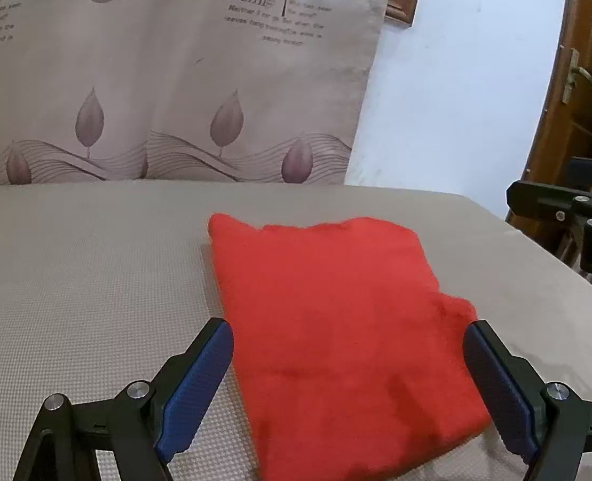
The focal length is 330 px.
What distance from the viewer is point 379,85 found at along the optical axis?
52.2 cm

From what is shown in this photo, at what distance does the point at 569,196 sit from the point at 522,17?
2.404 feet

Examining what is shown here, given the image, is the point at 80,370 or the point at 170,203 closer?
the point at 80,370

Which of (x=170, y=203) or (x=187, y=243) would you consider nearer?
(x=187, y=243)

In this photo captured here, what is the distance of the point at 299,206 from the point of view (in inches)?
19.09

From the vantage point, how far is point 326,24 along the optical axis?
1.424 ft

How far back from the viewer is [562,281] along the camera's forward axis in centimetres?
39.2

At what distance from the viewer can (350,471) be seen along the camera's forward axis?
0.147 meters

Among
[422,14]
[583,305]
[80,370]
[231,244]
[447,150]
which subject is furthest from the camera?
[447,150]

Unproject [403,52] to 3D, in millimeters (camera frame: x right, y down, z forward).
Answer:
(183, -339, 497)

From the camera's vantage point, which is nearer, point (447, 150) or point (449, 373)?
point (449, 373)

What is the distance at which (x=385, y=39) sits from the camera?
0.478 meters

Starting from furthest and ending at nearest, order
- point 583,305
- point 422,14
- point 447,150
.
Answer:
point 447,150 → point 422,14 → point 583,305

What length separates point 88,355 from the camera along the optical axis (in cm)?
20.2

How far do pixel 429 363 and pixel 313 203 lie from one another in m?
0.332

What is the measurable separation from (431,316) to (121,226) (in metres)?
0.353

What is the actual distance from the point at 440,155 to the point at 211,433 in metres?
0.651

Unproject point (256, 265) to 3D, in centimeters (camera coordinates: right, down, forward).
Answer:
(-3.4, 2.1, 27.8)

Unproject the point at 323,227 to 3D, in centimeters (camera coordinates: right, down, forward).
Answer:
(2.9, -1.4, 34.8)

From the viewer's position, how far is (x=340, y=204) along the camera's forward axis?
0.515 metres

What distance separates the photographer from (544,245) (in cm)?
90.6

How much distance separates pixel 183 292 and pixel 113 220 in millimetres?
170

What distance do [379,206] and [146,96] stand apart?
418mm
